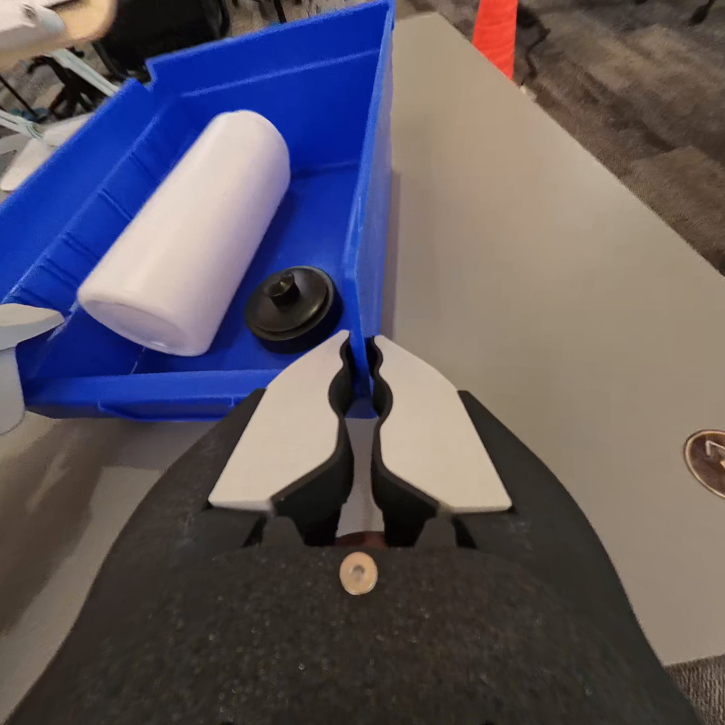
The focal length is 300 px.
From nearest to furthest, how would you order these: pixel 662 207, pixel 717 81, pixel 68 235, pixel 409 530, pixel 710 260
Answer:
1. pixel 409 530
2. pixel 68 235
3. pixel 710 260
4. pixel 662 207
5. pixel 717 81

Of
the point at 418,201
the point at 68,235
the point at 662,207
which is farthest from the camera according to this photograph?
the point at 662,207

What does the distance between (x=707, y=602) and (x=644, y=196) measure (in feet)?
4.908

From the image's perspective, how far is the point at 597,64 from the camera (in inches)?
61.31

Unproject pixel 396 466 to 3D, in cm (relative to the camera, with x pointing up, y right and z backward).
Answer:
(-2.4, 0.8, -7.1)

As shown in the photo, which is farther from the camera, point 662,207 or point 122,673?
point 662,207

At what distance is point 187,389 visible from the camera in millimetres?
142

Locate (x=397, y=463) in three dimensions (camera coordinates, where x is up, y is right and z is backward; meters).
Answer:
(-0.024, 0.008, -0.071)

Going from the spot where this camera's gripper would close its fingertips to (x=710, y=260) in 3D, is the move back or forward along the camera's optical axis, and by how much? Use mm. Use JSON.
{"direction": "forward", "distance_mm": 804}

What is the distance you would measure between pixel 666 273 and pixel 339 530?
0.872 feet

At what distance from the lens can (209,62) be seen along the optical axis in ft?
0.813

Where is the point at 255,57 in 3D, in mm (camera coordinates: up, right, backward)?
(246, -86, -245)

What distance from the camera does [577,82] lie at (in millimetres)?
1511

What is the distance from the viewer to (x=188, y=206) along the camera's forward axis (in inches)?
7.36

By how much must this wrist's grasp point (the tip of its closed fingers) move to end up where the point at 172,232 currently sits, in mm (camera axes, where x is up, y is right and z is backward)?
(66, -111, -35)

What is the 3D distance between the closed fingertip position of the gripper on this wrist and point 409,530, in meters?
0.087

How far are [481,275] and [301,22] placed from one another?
234mm

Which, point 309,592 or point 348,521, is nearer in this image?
point 309,592

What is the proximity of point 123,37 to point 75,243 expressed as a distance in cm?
176.1

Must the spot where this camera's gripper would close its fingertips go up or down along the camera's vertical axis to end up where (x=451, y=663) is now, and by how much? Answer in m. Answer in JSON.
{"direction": "down", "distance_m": 0.050}

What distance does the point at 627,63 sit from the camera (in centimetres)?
151.4

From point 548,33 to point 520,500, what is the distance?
276.3cm

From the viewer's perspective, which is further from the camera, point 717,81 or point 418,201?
point 717,81

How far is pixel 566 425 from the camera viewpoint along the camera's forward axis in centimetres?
17.0

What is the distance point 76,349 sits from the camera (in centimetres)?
18.9

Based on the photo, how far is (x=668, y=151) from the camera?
119.1cm

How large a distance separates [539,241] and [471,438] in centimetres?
22.0
